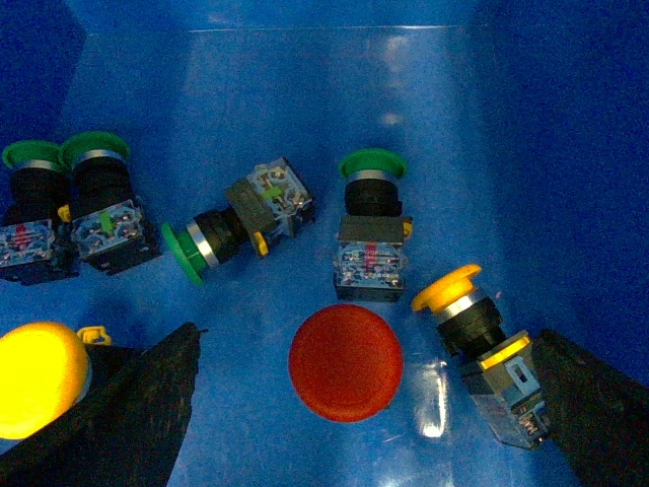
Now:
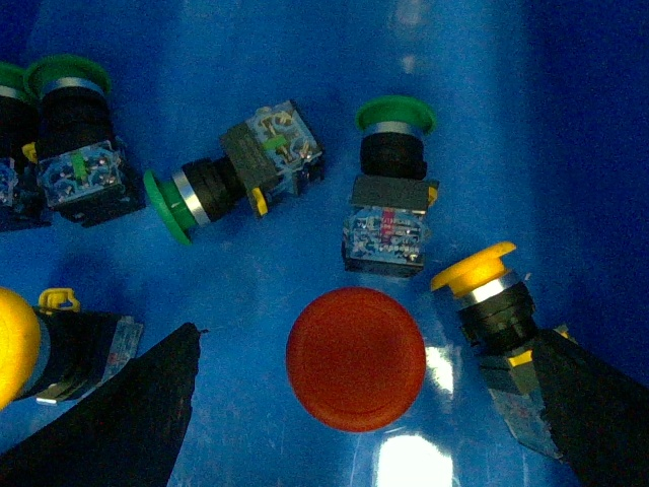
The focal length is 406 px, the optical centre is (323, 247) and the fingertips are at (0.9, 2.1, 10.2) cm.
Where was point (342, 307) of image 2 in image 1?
[333, 319]
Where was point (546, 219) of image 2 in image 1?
[509, 246]
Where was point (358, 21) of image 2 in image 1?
[337, 88]
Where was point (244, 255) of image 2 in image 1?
[249, 291]
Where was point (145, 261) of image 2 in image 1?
[163, 301]
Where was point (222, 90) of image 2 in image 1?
[224, 153]
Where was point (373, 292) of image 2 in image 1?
[360, 308]
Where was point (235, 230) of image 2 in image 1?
[240, 271]
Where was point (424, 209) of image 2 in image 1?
[401, 241]
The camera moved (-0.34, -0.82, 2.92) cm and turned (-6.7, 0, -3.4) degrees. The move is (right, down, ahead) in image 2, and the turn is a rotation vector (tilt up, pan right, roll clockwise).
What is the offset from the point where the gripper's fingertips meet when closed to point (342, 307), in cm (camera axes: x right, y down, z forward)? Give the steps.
Match in image 1: (333, 319)
Lens distortion: small
With the camera's turn undone = (333, 319) rotated by (6.7, 0, 3.4) degrees = (330, 271)
Shift in y = 271 − 307 = -36 px
Pixels from centre = 271 − 247 = 24 px
Depth = (focal length × move down − pixels from centre × move ahead) ÷ shift = (406 × (-0.82) − 24 × 2.92) ÷ (-36) = (-332.92 − 70.08) ÷ (-36) = -403 ÷ (-36) = 11.2 cm
Right of the camera = (x − centre x) × depth ÷ focal length = (342 − 323) × 11.2 ÷ 406 = 0.5 cm
Down from the camera = (y − centre y) × depth ÷ focal length = (307 − 247) × 11.2 ÷ 406 = 1.7 cm
Offset = (right, down, depth) − fingertips = (0.5, 1.7, 11.2) − (0.9, 2.1, 10.2) = (-0.4, -0.4, 1.0) cm
Is that point where the fingertips would close? maybe
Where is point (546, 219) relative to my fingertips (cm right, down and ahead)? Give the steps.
Match in image 1: (509, 246)
Lens distortion: small
With the camera's turn undone = (509, 246) rotated by (6.7, 0, 3.4) degrees = (511, 209)
Shift in x = 511 − 546 = -35 px
Pixels from centre = 511 − 323 = 188 px
Depth = (focal length × move right − pixels from centre × move ahead) ÷ shift = (406 × (-0.34) − 188 × 2.92) ÷ (-35) = (-138.04 − 548.96) ÷ (-35) = -687 ÷ (-35) = 19.6 cm
Right of the camera = (x − centre x) × depth ÷ focal length = (546 − 323) × 19.6 ÷ 406 = 10.8 cm
Down from the camera = (y − centre y) × depth ÷ focal length = (219 − 247) × 19.6 ÷ 406 = -1.4 cm
Offset = (right, down, depth) − fingertips = (10.8, -1.4, 19.6) − (0.9, 2.1, 10.2) = (9.9, -3.5, 9.4) cm
Is that point where the fingertips would close? no
